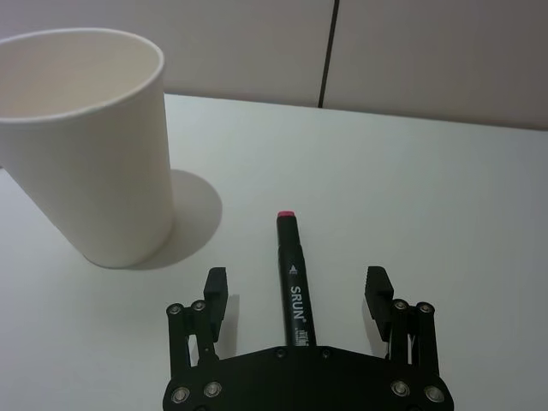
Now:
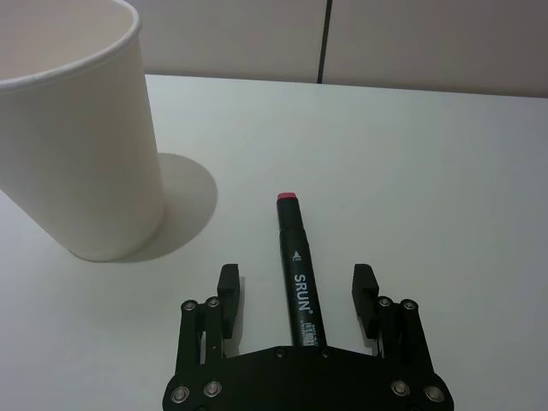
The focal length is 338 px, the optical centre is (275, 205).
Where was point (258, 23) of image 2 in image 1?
[265, 52]
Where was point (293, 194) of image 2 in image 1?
[291, 213]
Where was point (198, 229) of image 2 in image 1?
[203, 241]
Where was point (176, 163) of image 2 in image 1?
[185, 179]
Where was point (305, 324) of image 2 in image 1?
[298, 331]
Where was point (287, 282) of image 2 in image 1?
[283, 293]
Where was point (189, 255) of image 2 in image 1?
[194, 265]
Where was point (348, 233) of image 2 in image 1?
[342, 249]
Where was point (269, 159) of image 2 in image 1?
[271, 178]
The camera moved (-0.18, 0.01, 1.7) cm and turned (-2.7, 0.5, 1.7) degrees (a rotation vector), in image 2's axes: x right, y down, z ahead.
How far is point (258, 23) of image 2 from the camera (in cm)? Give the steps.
Match in image 1: (265, 52)
Lens distortion: small
Without the rotation = (265, 52) rotated by (2.7, -0.5, -1.7) degrees = (257, 33)
Disparity in y = 33 - 23 = 10 px
Pixels from centre = 33 - 205 = -172 px
Depth = (focal length * move down - pixels from centre * move ahead) / disparity = (338 * 0.01 - (-172) * 1.7) / 10 = (3.38 - (-292.4)) / 10 = 295.78 / 10 = 29.6 cm
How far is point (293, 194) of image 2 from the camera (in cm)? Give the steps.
Match in image 1: (291, 213)
Lens distortion: small
Without the rotation = (291, 213) rotated by (2.7, -0.5, -1.7) degrees = (288, 197)
Disparity in x = 288 - 293 = -5 px, too small to triangulate
Estimated depth ≈ 20.5 cm
